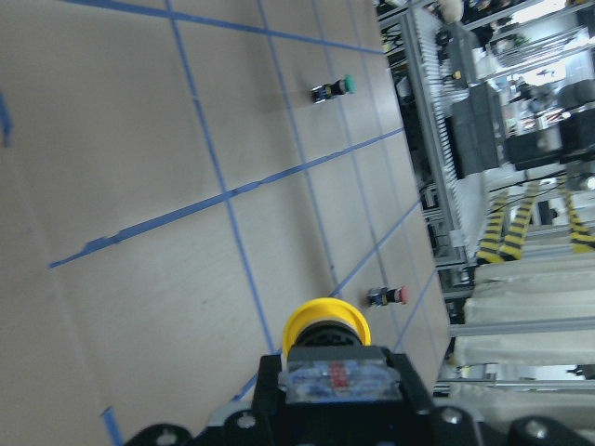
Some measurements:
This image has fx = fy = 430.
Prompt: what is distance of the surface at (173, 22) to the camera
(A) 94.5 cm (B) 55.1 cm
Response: B

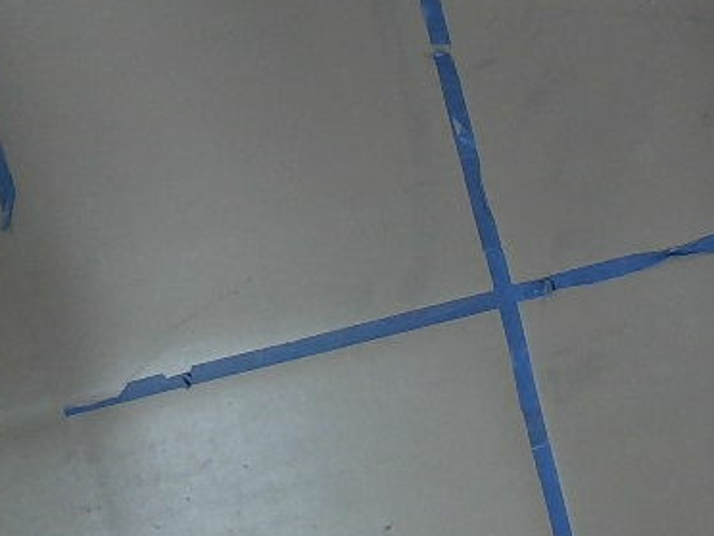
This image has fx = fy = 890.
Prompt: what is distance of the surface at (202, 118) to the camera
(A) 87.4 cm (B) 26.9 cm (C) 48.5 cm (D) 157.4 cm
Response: C

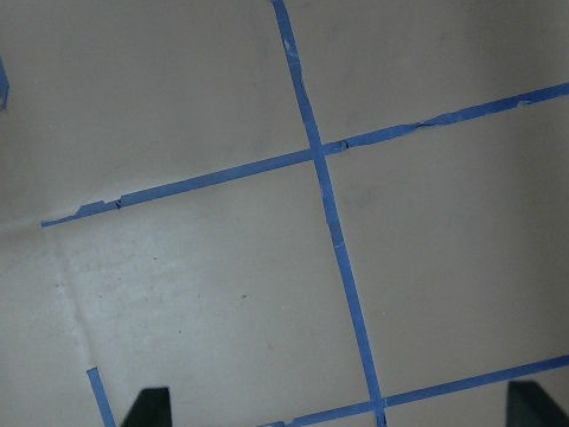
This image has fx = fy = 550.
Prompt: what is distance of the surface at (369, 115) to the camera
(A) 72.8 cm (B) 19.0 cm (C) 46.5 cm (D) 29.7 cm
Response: C

